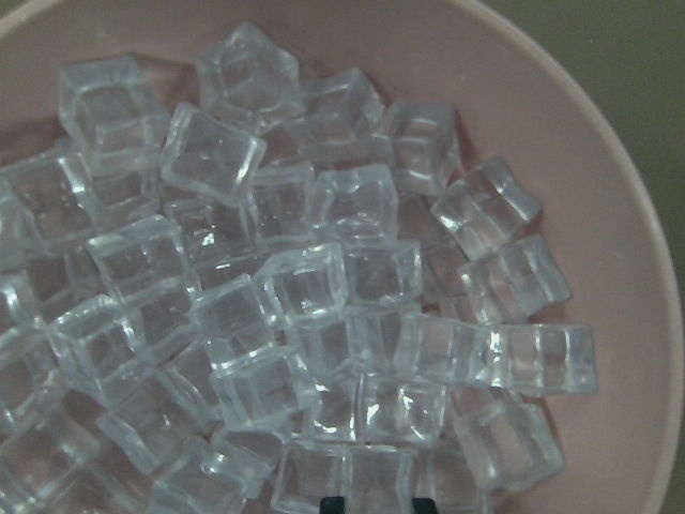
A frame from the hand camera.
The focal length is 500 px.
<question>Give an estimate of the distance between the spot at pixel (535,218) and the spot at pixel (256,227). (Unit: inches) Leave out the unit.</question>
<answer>4</answer>
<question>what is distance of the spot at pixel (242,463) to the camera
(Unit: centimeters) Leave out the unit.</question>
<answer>17</answer>
